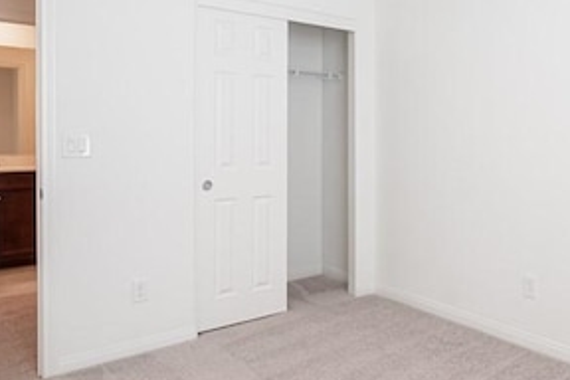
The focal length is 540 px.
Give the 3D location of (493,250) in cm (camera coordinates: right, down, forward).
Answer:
(134, 39, 328)

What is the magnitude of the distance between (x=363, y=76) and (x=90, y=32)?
1914 mm

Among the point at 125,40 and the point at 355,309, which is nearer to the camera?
the point at 125,40

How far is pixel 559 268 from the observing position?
9.37 ft

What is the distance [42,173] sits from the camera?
10.3 ft

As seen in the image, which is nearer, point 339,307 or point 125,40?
point 125,40

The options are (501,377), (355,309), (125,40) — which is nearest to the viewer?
(501,377)

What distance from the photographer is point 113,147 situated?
329 centimetres

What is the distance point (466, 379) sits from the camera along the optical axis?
2784mm

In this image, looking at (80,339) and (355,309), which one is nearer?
(80,339)

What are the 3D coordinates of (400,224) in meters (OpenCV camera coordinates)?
(0.90, 0.26, 4.06)

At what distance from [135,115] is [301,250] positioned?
2.09 meters

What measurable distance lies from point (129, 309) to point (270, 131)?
1.41 meters

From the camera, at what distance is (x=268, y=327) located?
3.74m

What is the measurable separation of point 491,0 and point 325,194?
235cm

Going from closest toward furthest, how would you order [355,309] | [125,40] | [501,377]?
[501,377], [125,40], [355,309]

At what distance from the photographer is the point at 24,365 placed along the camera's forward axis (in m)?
3.42

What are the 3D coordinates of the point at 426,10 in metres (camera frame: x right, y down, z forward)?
(1.02, -1.29, 3.64)

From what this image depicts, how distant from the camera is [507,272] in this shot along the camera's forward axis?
3193 millimetres

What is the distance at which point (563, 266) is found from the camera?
2831mm

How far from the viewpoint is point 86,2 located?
3.14 m

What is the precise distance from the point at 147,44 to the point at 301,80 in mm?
1715

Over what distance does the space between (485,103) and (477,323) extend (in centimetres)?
144
